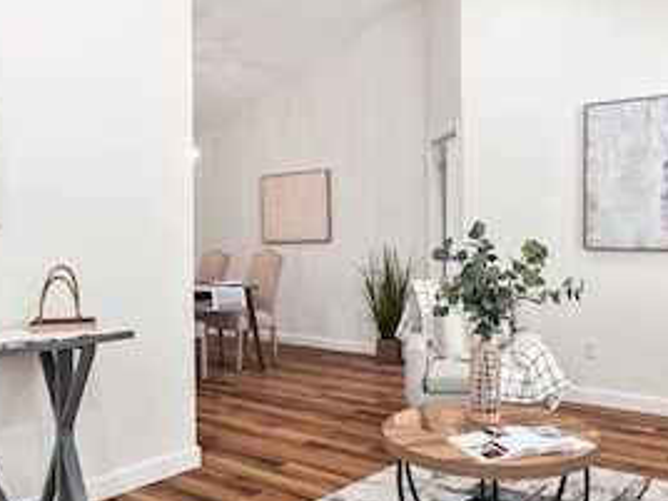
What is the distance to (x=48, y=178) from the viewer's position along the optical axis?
2.89m

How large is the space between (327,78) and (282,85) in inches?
23.2

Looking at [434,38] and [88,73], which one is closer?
[88,73]

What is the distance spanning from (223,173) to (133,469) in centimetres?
487

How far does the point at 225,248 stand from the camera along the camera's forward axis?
775cm

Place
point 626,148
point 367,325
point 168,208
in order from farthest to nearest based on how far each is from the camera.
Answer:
point 367,325 > point 626,148 > point 168,208

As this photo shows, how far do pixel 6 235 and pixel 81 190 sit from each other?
36 centimetres

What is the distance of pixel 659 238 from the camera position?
13.5 ft

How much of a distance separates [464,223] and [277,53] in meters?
2.73

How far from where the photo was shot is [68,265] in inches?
117

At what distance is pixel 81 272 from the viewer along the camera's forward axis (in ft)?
9.87

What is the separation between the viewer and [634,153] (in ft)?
13.6

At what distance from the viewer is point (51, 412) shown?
2.95 m

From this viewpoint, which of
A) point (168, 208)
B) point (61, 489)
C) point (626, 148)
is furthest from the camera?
point (626, 148)

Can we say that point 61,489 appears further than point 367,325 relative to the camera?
No

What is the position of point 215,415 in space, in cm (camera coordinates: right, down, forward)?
(-72, 100, 441)

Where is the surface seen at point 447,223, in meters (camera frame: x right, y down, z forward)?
(0.92, -0.23, 5.68)

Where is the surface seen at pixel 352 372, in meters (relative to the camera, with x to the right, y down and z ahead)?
(0.16, 0.96, 5.64)

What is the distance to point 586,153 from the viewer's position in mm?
4323

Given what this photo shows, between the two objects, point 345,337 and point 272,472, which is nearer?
point 272,472

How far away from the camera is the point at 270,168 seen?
7.20 metres

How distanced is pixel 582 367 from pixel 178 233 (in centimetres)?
268

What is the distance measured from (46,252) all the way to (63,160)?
1.25 feet
